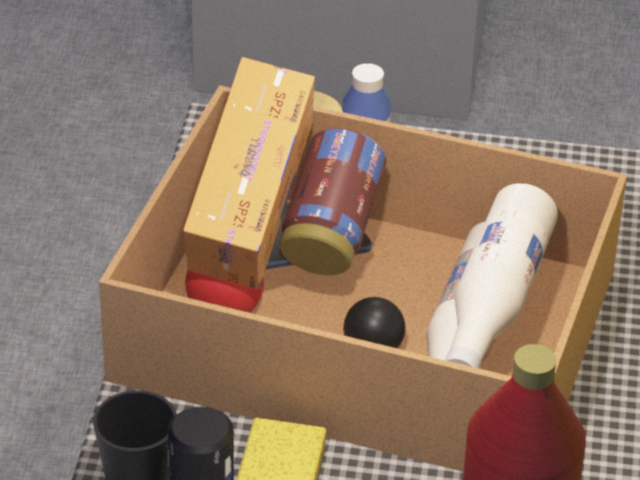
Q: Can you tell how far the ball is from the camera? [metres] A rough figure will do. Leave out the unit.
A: 2.0
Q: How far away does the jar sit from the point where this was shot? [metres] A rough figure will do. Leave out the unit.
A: 2.0
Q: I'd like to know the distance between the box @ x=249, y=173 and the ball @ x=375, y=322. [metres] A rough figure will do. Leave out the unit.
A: 0.2
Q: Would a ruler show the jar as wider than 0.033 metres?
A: Yep.
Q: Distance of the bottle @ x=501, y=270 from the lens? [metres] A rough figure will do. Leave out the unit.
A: 2.0
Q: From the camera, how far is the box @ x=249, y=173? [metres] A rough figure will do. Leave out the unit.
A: 2.0
